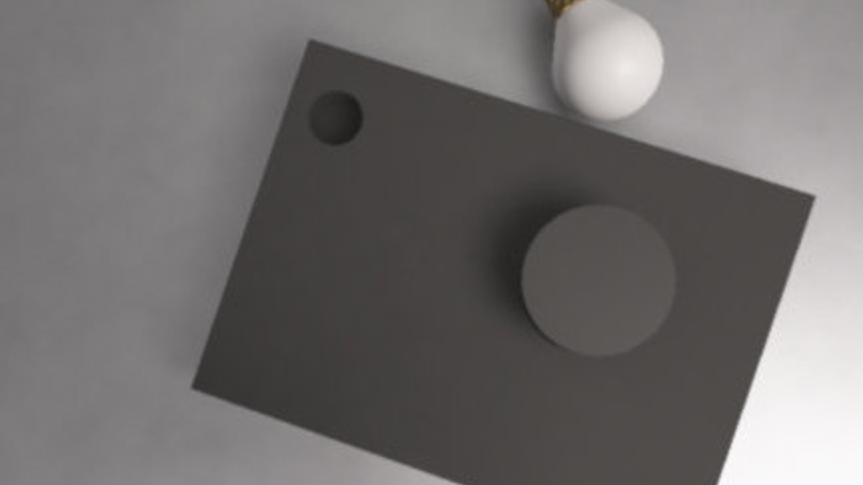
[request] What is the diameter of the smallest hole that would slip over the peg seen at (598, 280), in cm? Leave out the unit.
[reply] 3.8
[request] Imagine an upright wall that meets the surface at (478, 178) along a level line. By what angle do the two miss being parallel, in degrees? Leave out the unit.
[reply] 90
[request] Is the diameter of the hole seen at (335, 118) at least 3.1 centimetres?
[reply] No.
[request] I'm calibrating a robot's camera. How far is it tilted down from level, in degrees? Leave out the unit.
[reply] 82
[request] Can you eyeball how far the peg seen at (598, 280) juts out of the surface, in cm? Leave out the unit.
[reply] 1.6
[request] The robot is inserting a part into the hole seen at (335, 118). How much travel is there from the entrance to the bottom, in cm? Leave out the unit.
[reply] 1.2
